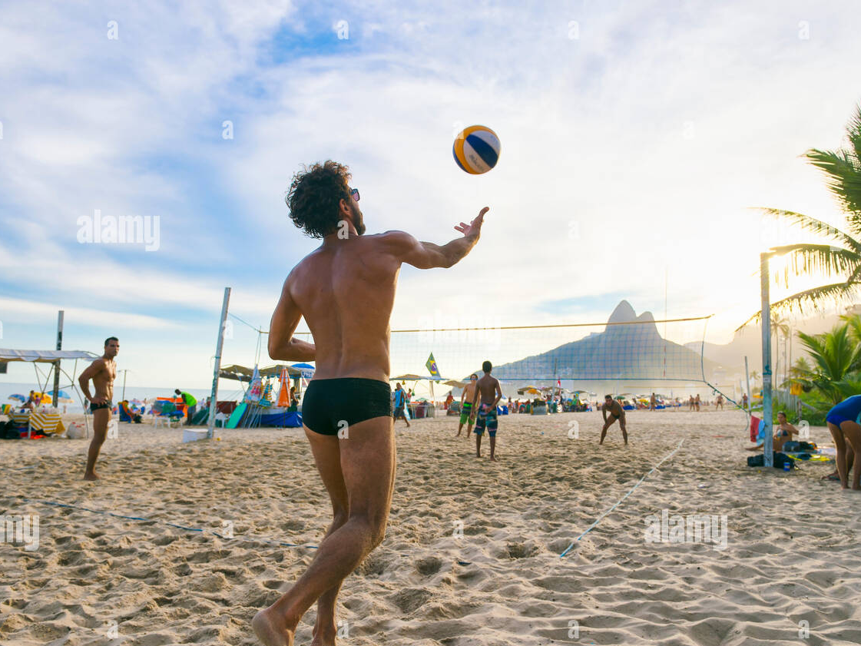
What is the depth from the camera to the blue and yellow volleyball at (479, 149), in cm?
306.4
